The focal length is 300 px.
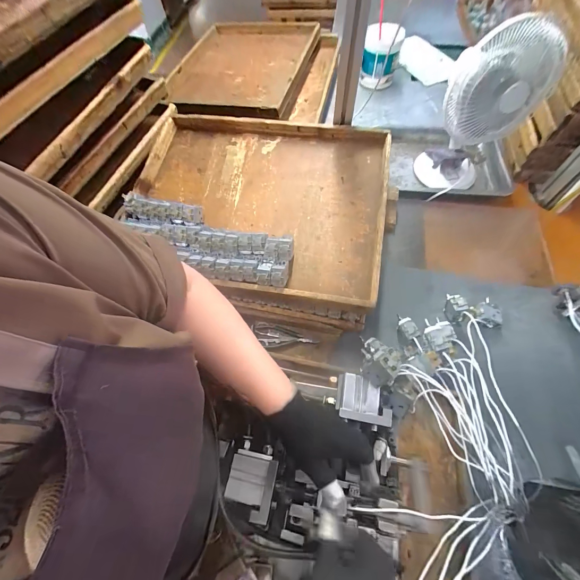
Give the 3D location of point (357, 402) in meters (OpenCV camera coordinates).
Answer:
(0.094, 0.159, 0.418)

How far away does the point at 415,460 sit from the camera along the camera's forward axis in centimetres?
43.0

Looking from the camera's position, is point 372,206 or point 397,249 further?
point 397,249

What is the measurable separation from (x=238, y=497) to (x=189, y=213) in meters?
0.458

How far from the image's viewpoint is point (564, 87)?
0.655 metres

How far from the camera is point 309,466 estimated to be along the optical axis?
41.7 cm

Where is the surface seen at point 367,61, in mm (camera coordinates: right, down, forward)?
(248, -728, 947)

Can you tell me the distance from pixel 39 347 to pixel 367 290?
1.459ft

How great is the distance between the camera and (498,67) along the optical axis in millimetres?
573

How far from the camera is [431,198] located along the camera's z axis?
0.735 m

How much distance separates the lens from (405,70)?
1.064 m

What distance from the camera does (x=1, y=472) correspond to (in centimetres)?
15.4

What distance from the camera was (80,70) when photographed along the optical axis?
0.667 meters

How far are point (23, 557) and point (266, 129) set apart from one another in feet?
2.357

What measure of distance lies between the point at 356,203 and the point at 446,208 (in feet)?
0.935

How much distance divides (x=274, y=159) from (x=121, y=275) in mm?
497

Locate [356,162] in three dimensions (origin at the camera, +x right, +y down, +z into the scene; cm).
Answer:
(14.1, -26.9, 62.9)

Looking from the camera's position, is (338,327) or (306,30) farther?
(306,30)

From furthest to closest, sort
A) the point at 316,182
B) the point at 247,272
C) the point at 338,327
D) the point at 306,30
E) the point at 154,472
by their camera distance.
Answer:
the point at 306,30 > the point at 316,182 > the point at 338,327 > the point at 247,272 > the point at 154,472

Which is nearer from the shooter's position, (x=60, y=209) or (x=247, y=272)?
(x=60, y=209)

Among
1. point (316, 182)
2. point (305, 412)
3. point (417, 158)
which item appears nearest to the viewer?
point (305, 412)

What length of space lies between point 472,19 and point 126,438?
1702 millimetres

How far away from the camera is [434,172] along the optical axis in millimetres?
808
